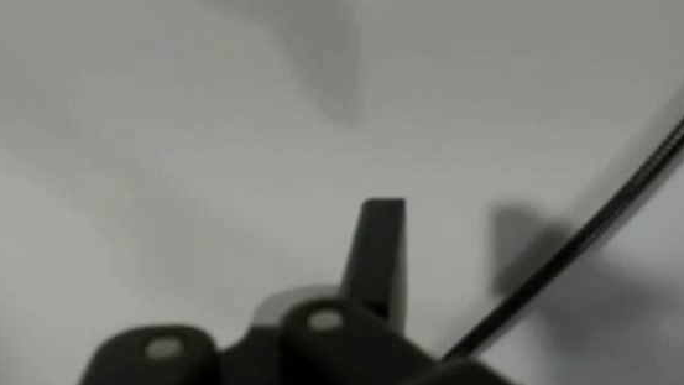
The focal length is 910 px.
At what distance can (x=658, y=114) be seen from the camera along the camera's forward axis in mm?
174

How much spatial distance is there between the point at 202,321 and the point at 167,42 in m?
0.06

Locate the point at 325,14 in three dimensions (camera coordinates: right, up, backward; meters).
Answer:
(-0.003, 0.035, -0.181)

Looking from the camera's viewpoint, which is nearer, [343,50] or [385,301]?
[385,301]

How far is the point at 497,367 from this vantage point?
205mm

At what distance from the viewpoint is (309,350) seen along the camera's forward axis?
112 mm

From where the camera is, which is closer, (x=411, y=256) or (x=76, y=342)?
(x=411, y=256)

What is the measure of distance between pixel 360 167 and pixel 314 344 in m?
0.08

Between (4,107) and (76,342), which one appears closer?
(4,107)

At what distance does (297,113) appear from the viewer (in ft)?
0.62

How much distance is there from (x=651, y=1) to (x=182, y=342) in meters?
0.11

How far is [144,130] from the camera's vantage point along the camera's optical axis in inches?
7.85

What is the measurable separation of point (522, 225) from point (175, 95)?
0.08 meters

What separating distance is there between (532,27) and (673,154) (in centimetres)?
3.8

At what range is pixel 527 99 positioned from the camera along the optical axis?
17.9 centimetres

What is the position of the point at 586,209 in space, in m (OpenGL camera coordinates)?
(0.051, -0.004, -0.185)

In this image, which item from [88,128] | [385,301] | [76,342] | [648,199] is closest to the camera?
[385,301]

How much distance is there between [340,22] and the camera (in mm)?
181

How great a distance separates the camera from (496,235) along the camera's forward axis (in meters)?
0.19

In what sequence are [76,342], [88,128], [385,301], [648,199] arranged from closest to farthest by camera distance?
[385,301], [648,199], [88,128], [76,342]

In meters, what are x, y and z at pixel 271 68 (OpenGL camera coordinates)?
(-0.014, 0.025, -0.188)

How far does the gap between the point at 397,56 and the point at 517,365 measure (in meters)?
0.08

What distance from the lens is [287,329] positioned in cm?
11.6
